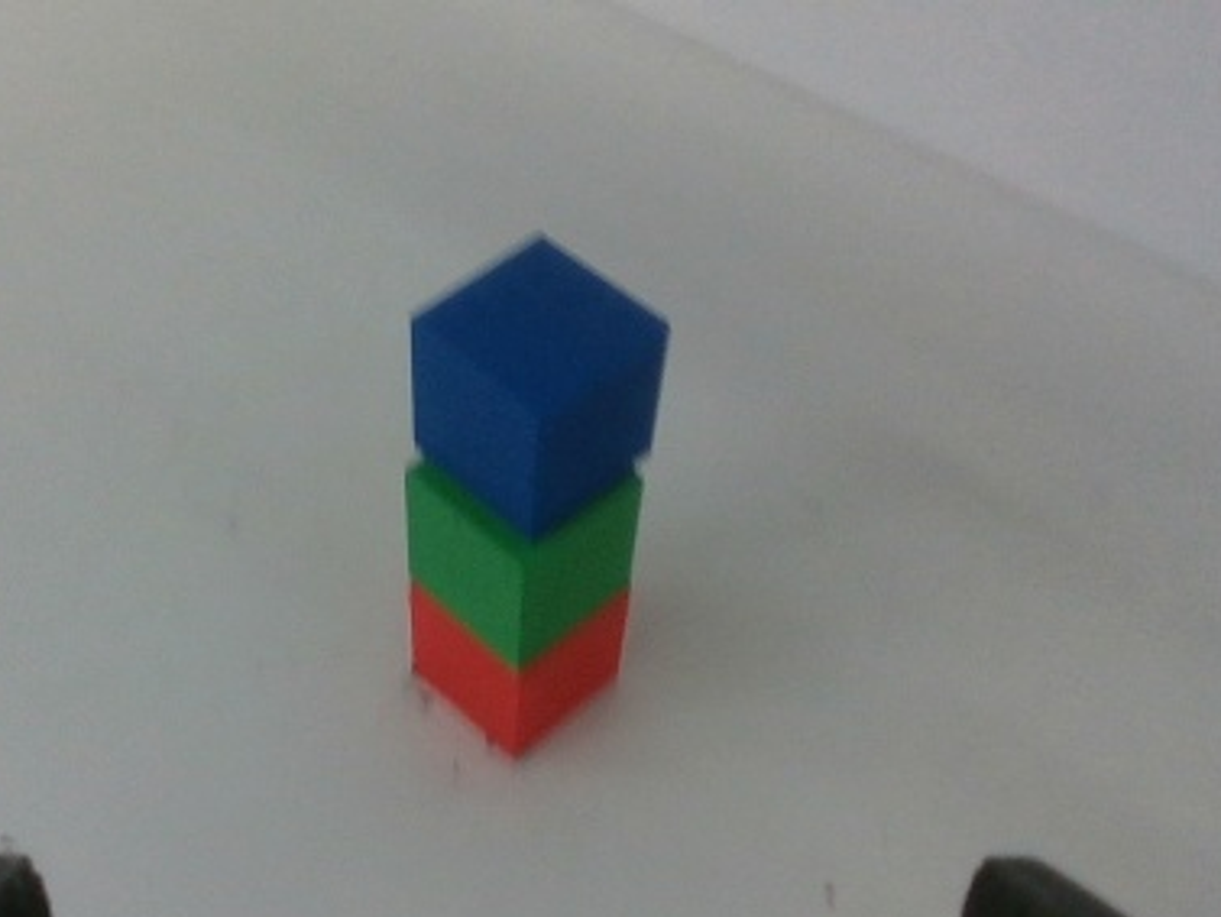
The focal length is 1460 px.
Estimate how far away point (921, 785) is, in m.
0.466
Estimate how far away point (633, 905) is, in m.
0.443
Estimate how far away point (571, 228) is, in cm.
62.5
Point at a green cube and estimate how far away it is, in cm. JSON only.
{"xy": [519, 584], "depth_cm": 40.0}
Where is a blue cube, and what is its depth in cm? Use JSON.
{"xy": [539, 345], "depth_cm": 36.9}
